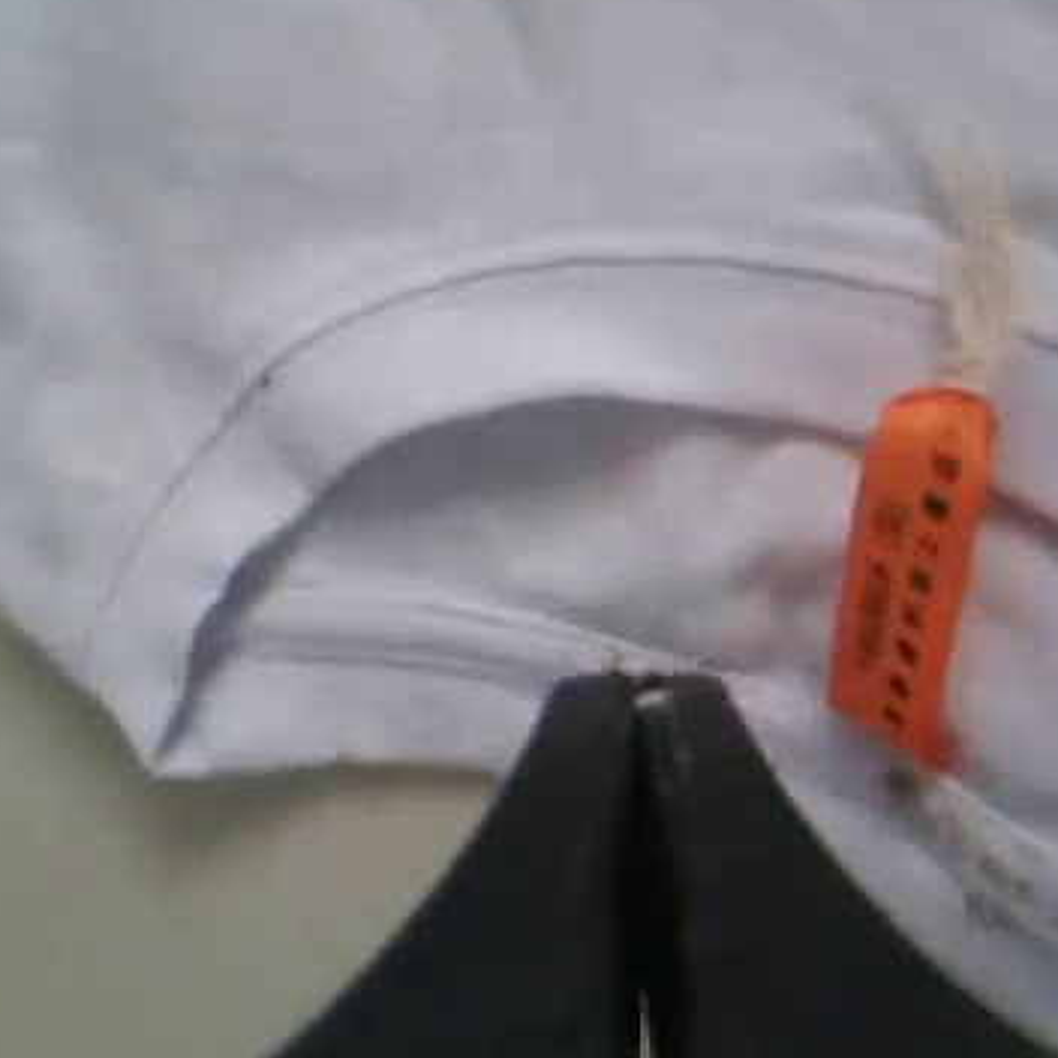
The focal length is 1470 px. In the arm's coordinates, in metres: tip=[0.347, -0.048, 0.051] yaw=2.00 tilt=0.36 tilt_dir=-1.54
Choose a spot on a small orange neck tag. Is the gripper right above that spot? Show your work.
Small orange neck tag: pixel (930, 458)
Spot straight below the gripper: (816, 532)
Offset right in the image ≈ 0.016 m
Offset up in the image ≈ 0.016 m
Image right, in the arm's axes = (cos(yaw), sin(yaw)) = (cos(2.00), sin(2.00)) = (-0.416, 0.909)
Image up, in the arm's axes = (-sin(yaw), cos(yaw)) = (-0.909, -0.416)
Move = offset right × image right + offset up × image up = 0.016 × (-0.416, 0.909) + 0.016 × (-0.909, -0.416) = (-0.021, 0.008) m
Target = tip + move = (0.347, -0.048) + (-0.021, 0.008) = (0.326, -0.040) m
Distance to move = √((-0.021)² + 0.008²) = 0.022 m
Lined up (within 0.02 m)? 0.022 ≥ 0.02, so no
